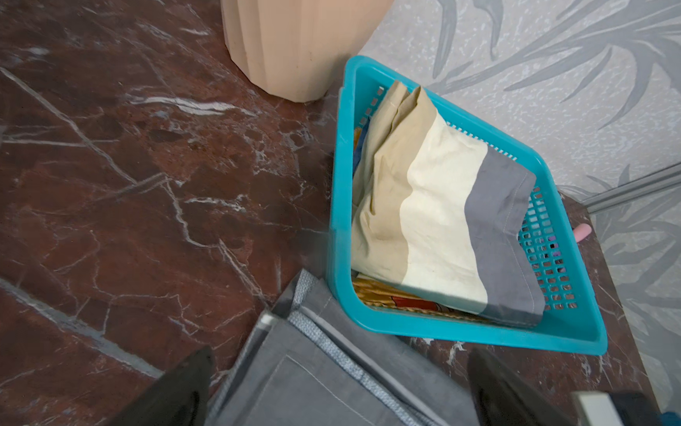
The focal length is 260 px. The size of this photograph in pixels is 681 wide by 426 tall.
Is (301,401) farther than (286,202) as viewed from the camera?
No

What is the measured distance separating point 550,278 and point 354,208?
0.299 meters

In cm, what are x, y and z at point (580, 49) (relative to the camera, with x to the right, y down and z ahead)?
(38.7, -24.7, 42.6)

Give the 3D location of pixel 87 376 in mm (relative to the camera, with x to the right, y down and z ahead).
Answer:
(-175, 106, 178)

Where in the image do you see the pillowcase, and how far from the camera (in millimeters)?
(329, 398), 242 millimeters

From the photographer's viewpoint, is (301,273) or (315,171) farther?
(315,171)

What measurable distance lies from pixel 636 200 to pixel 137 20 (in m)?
1.048

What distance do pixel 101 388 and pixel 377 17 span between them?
377 mm

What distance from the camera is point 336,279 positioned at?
0.632ft

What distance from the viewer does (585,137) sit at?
0.564m

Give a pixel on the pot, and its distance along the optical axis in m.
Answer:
[300, 37], 0.259 m

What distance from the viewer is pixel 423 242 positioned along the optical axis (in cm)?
28.0

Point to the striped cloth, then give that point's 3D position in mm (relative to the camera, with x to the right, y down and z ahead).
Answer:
(442, 224), at (121, 13, 313)

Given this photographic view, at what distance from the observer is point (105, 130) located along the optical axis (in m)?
0.238

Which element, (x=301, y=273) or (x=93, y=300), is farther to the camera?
(x=301, y=273)

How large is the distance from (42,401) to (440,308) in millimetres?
328

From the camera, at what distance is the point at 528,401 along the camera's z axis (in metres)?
0.068

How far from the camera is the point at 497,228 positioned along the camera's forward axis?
353 millimetres

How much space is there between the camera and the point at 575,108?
0.512m

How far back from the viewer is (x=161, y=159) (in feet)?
0.824
